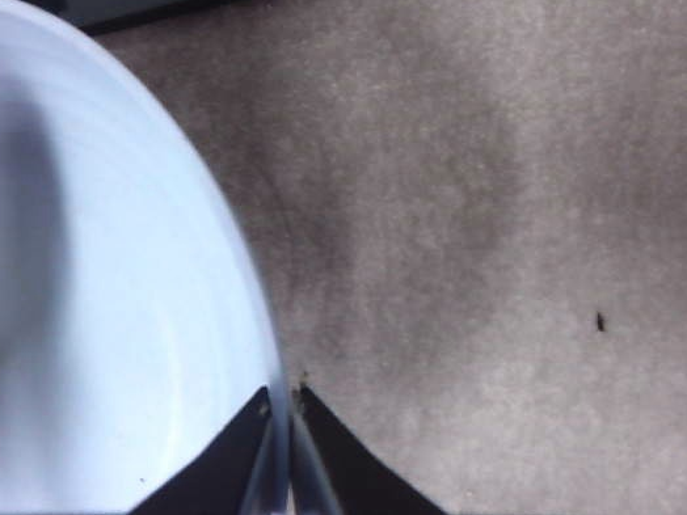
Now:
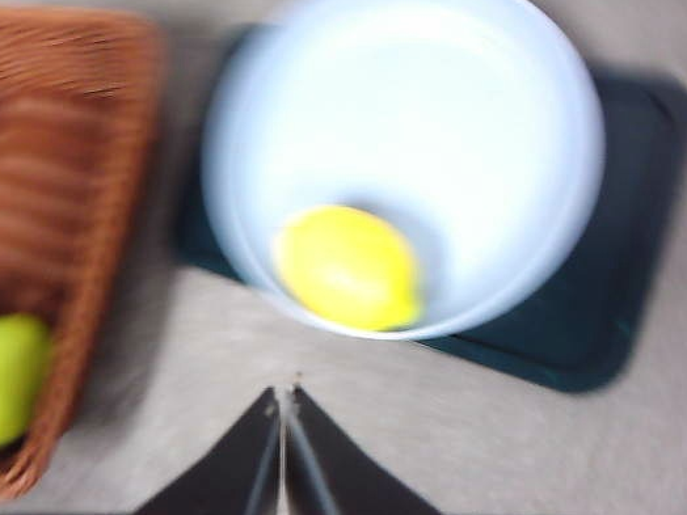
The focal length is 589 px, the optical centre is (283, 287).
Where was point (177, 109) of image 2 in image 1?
out of view
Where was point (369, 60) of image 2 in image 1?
out of view
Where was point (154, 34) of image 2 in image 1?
out of view
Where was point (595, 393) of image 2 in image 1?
out of view
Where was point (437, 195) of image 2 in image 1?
out of view
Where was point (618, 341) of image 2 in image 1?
out of view
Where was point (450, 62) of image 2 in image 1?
out of view
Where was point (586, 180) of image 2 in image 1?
out of view
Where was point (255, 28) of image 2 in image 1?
out of view
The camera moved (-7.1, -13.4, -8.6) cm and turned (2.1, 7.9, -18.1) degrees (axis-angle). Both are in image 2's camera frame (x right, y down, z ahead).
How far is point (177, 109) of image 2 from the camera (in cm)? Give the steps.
In image 1: out of view, so can't triangulate
Depth ~ 38.8 cm
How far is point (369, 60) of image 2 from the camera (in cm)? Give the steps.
In image 1: out of view, so can't triangulate
Depth ~ 32.8 cm
